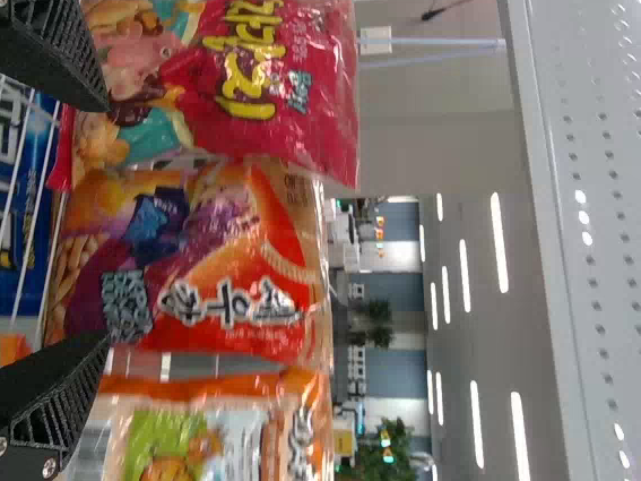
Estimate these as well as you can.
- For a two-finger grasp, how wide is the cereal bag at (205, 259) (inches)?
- Somewhere near 4.9in.
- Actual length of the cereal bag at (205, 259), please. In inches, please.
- Approximately 7.3in.
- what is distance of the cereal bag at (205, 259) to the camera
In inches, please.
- Roughly 11.4in from the viewpoint.
